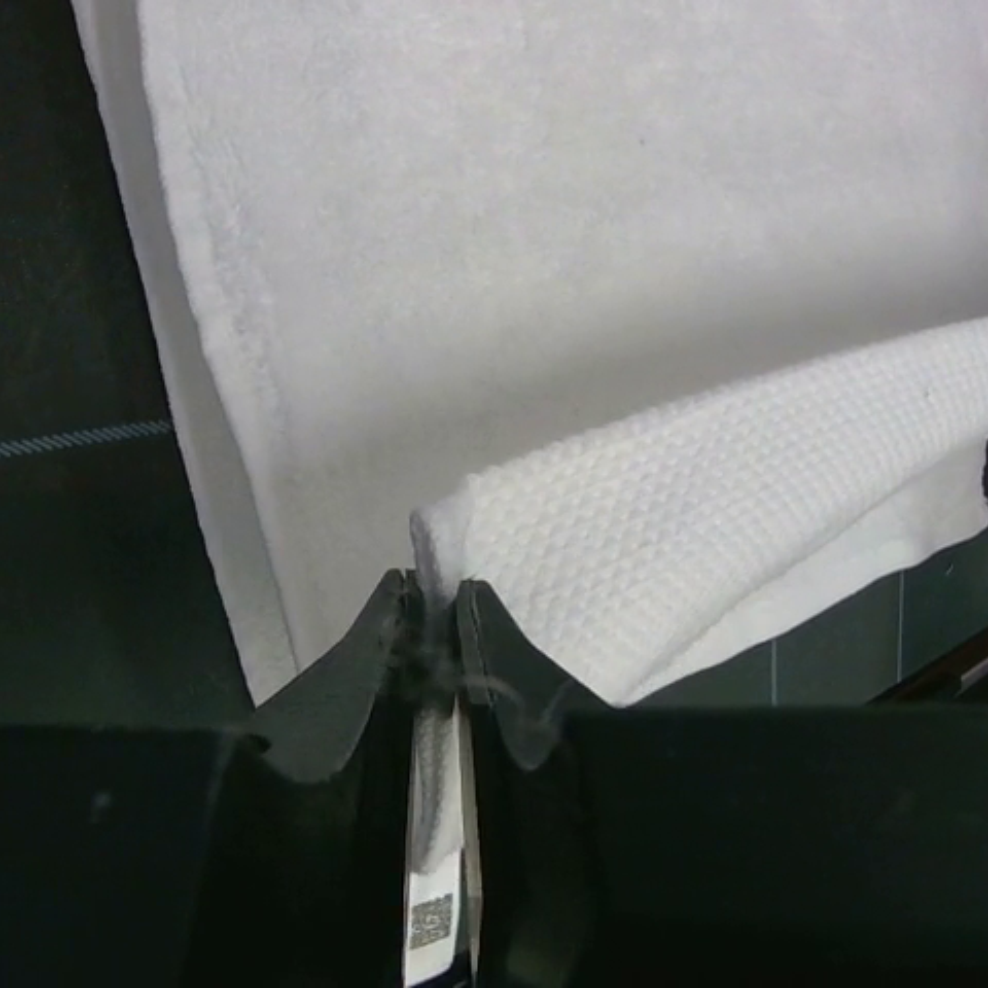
> Estimate the left/right move needed to align the gripper with the towel located at <628, 289>. I need it in mm. Digits only. Use signs: + is left.
-58
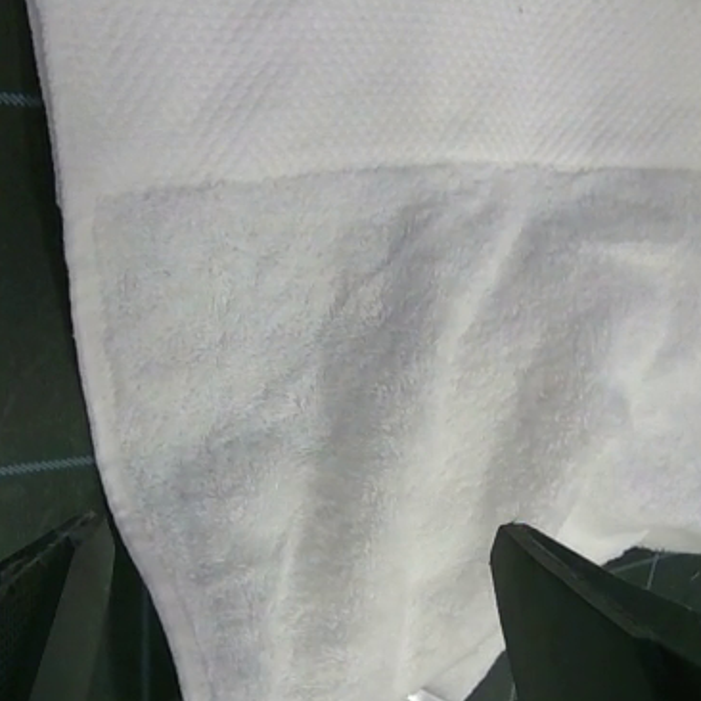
> Estimate the left/right move needed to align the gripper with the towel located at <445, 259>. I need it in mm. Digits only. Count left as positive.
-50
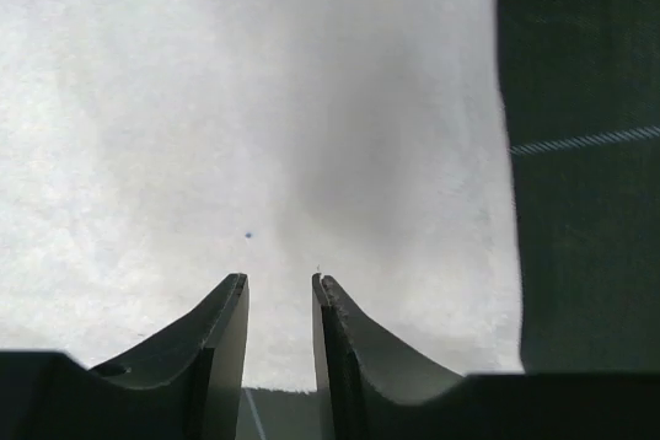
> Estimate the left/right move needed to align the gripper with the towel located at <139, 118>. I need it in mm. Digits only. Use signs: + is left.
64
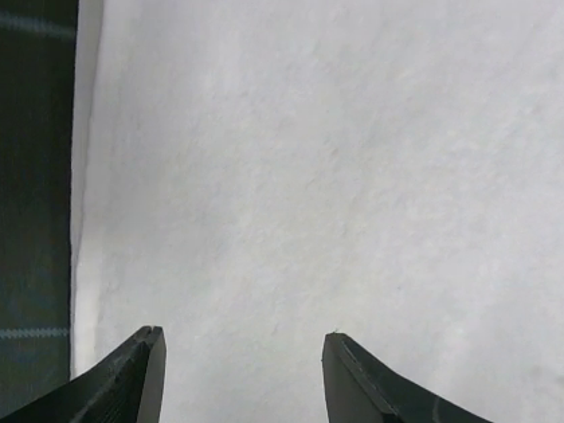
> Estimate the left/right move needed to align the gripper with the cloth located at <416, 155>. I need it in mm. Digits only. Count left as positive.
-74
